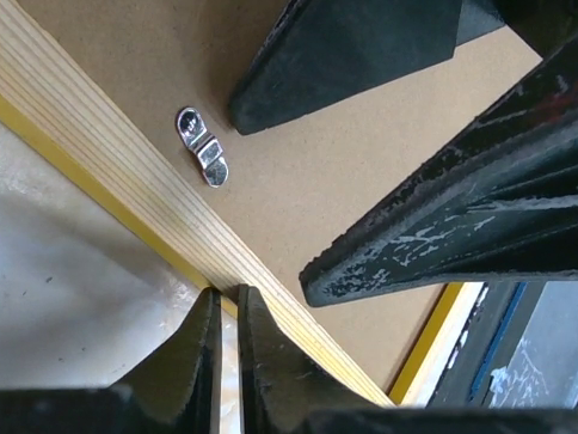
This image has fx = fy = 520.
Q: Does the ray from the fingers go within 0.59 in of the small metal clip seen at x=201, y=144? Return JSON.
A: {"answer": false}
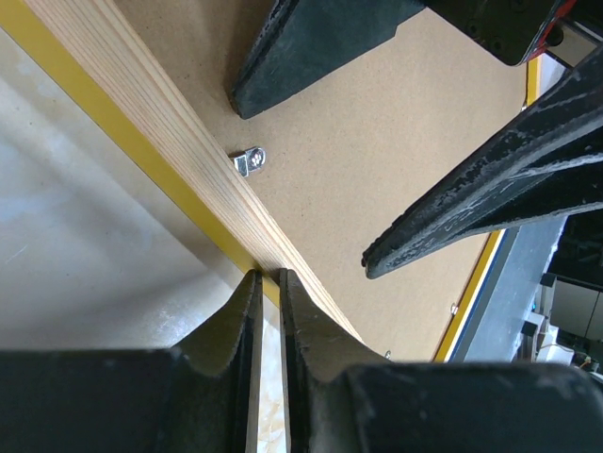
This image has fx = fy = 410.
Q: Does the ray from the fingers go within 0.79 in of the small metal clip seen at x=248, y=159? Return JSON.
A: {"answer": false}
